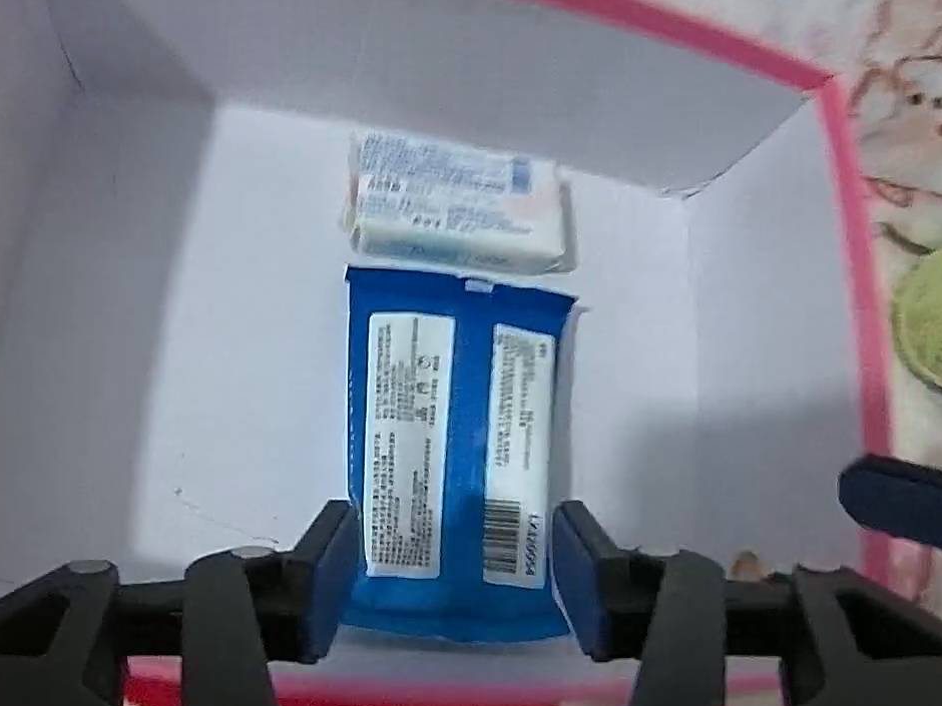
Q: Let's figure out how wide the white soap bar @ (447, 203) is.
A: About 1.8 in
Q: So how long's the white soap bar @ (447, 203)?
A: About 3.2 in
Q: Depth reading at the white soap bar @ (447, 203)?
A: About 10.8 in
Q: How far into the scene is the pink box @ (85, 343), counting from the camera?
A: About 9.7 in
